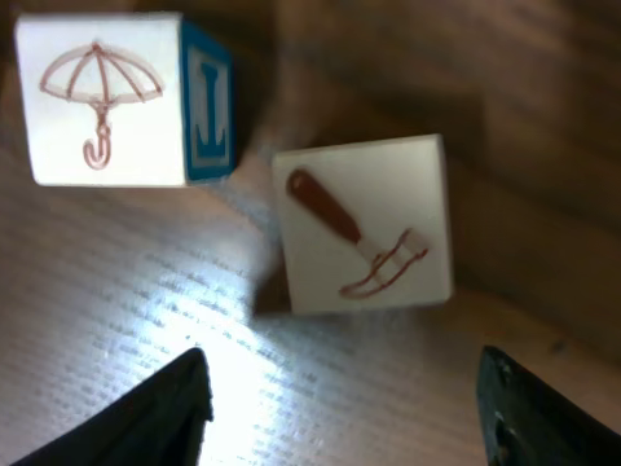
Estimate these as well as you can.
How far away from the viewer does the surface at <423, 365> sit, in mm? roughly 111 mm
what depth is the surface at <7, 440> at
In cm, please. roughly 13.2 cm
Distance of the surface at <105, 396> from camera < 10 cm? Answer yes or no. no
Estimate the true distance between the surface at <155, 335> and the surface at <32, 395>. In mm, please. roughly 44 mm
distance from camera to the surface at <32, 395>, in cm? roughly 12.8 cm
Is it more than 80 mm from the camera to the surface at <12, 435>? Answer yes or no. yes
